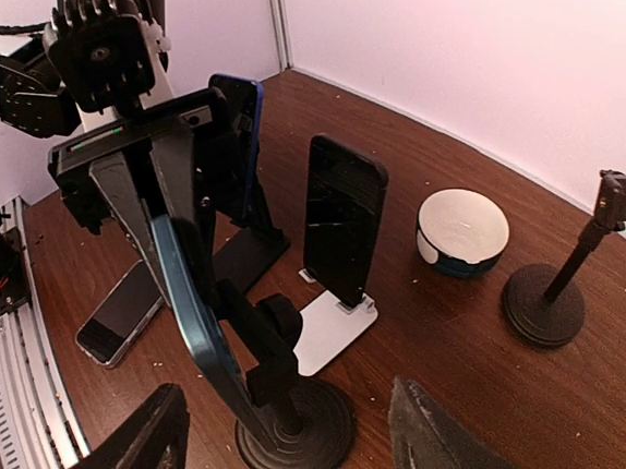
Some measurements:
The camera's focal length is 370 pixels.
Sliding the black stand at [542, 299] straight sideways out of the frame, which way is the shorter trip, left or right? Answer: right
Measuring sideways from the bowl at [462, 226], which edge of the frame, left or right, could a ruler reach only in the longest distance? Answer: left
